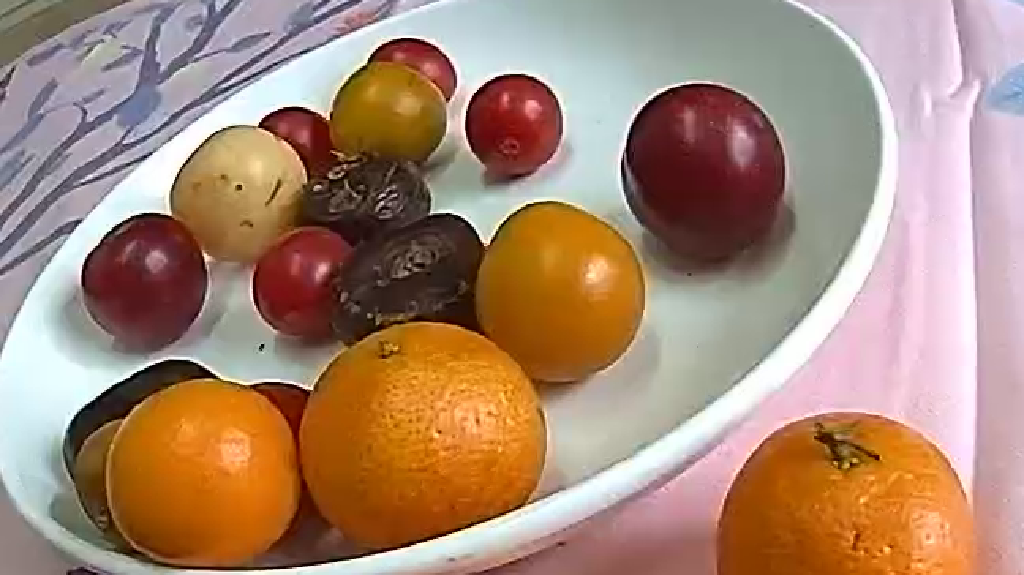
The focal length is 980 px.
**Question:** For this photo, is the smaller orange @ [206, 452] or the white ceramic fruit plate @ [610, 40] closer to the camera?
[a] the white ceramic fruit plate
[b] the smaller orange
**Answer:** b

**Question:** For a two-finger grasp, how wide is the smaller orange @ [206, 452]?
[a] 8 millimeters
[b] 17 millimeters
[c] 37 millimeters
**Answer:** c

